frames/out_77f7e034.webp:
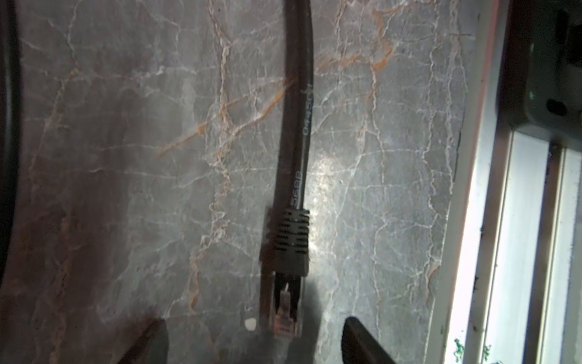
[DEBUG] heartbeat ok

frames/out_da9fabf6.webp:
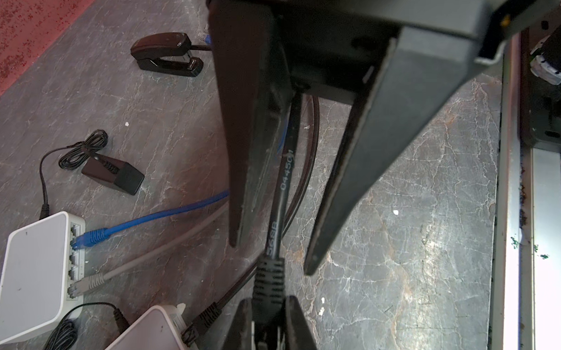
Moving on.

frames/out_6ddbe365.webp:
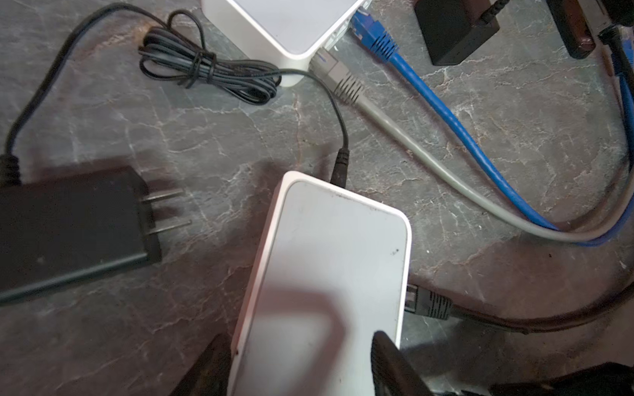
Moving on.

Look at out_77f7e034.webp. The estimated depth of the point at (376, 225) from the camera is 12.4 cm.
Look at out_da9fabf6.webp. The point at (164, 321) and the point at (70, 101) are 35.7 cm apart.
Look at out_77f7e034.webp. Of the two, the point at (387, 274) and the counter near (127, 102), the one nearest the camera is the counter near (127, 102).
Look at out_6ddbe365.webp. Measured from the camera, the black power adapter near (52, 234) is 7.9 cm away.
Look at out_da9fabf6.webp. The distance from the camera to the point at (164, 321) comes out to 18.6 cm.
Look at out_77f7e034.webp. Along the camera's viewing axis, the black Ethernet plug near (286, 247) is 10.1 cm out.
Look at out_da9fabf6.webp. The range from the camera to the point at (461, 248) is 20.8 cm.
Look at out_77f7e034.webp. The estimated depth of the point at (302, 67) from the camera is 10.9 cm.
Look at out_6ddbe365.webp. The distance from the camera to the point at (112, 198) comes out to 8.7 cm.
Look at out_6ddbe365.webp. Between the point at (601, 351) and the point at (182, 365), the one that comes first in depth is the point at (182, 365).
